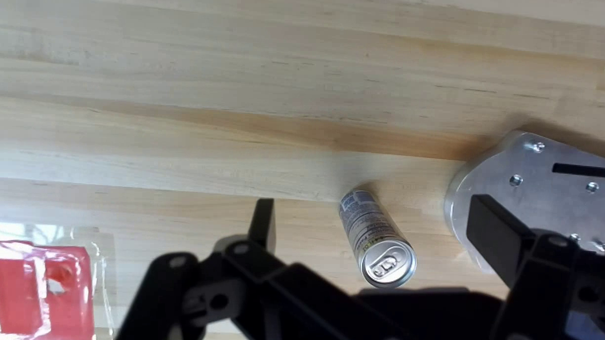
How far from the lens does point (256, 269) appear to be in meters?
0.105

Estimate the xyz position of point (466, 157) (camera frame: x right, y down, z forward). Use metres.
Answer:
(0.205, -0.016, 0.452)

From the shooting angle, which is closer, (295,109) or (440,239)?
(295,109)

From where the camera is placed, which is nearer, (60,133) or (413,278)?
(60,133)

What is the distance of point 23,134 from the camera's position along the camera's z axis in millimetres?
416

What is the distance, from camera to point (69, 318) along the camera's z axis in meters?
0.484

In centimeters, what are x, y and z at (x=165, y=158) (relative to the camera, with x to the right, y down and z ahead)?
(-16.4, -1.4, 43.4)

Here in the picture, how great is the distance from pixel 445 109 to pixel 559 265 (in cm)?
35.9

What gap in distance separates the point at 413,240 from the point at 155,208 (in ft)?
1.096

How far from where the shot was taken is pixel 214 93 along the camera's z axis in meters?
0.415

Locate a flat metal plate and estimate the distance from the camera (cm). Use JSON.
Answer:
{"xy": [544, 200], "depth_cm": 44.8}

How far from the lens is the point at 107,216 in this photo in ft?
1.476

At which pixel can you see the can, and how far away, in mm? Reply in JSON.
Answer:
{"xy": [371, 229], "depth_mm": 351}

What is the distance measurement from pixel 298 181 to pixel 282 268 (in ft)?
1.156

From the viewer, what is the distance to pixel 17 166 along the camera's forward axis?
0.425 m

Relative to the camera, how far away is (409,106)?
43.1 centimetres

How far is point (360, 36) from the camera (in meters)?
0.406

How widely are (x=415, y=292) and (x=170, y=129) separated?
1.257 ft

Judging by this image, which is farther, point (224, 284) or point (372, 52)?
point (372, 52)
